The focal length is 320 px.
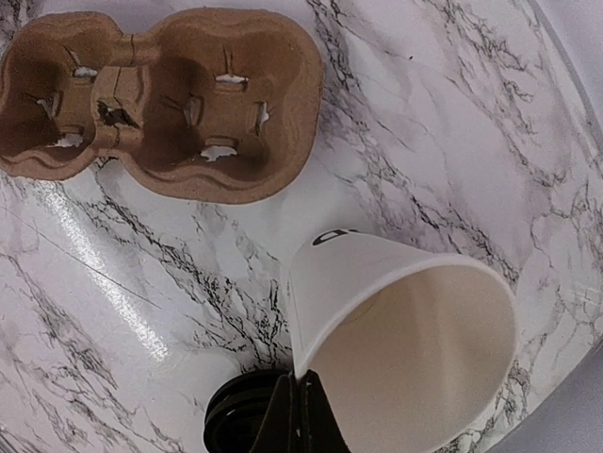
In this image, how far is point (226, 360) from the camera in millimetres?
211

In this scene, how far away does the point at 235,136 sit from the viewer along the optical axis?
7.65 inches

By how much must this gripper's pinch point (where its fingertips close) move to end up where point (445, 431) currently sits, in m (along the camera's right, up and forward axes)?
(0.064, -0.037, 0.016)

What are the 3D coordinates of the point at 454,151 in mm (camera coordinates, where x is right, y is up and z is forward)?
(114, 52, 208)

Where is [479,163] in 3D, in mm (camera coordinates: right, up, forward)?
(137, 45, 211)

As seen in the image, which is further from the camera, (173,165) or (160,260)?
(160,260)

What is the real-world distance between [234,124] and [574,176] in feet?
0.980

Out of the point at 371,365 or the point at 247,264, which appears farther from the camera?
the point at 247,264

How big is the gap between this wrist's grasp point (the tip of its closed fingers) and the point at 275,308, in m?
0.117

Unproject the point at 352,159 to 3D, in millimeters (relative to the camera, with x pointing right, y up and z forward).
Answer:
(38, 41, 203)

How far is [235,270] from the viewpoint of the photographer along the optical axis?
0.205 meters

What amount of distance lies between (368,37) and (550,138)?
0.181m

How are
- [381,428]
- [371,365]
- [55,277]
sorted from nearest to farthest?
1. [381,428]
2. [371,365]
3. [55,277]

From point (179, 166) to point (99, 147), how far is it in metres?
0.048

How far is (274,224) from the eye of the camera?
20.4cm

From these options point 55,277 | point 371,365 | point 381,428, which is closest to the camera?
point 381,428

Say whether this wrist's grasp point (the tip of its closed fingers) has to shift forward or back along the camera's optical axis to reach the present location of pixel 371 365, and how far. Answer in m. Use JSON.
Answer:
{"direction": "forward", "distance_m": 0.059}

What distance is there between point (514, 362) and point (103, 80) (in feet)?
1.256

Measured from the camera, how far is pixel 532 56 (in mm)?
206

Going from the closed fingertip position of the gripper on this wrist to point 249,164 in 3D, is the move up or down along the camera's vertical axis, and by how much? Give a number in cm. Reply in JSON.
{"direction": "up", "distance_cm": 8.5}

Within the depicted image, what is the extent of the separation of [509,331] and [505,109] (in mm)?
188

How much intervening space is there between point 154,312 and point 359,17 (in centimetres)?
24.9

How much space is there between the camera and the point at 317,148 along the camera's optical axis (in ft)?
0.660

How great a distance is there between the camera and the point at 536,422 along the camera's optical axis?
254 mm

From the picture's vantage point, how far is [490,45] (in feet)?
0.663

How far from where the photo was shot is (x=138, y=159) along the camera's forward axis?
154 mm

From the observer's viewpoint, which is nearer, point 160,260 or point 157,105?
point 157,105
